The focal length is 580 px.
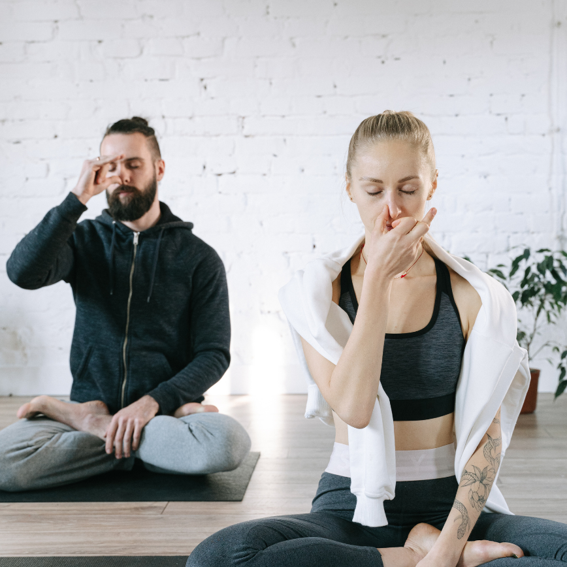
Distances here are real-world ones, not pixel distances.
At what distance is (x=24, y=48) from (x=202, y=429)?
2439mm

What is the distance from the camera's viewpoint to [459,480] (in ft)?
3.50

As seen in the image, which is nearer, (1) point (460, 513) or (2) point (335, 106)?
(1) point (460, 513)

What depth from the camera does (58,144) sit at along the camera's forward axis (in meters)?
3.14

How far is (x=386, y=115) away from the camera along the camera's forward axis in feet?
3.75

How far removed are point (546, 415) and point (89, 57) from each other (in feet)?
9.67

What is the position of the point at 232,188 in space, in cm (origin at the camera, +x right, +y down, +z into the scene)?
(-28, -52, 315)

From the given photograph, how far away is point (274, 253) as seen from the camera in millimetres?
3182

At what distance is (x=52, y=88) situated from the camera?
312cm

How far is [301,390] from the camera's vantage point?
126 inches

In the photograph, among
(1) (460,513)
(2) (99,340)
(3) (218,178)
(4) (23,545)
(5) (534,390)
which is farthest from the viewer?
(3) (218,178)

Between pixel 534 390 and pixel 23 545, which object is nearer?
pixel 23 545

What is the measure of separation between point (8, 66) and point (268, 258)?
1752 millimetres

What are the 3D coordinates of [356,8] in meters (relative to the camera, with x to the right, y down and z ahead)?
(0.39, -1.46, 3.07)

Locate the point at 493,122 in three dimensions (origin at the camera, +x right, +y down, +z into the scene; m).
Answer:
(1.12, -0.86, 3.08)

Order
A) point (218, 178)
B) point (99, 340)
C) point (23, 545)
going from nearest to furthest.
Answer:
point (23, 545)
point (99, 340)
point (218, 178)

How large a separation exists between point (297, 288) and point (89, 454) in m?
1.06

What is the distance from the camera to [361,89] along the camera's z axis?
3.09 m

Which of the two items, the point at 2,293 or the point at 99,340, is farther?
the point at 2,293

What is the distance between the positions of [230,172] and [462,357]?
7.35 ft

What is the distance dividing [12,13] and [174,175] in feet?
4.00

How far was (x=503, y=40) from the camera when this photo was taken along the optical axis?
3.05 metres

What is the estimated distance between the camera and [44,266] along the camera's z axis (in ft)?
6.14
